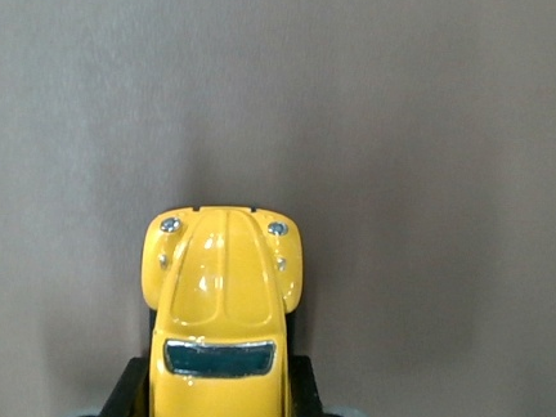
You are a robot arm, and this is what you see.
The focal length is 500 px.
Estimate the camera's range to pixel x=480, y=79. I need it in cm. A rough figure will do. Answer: 16
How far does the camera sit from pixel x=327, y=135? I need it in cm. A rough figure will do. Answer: 15
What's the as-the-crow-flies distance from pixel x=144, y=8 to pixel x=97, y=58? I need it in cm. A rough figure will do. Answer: 2
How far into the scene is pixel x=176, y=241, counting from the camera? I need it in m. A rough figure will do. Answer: 0.14
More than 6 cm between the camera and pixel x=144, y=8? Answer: yes
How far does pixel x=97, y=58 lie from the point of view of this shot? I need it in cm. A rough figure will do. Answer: 14
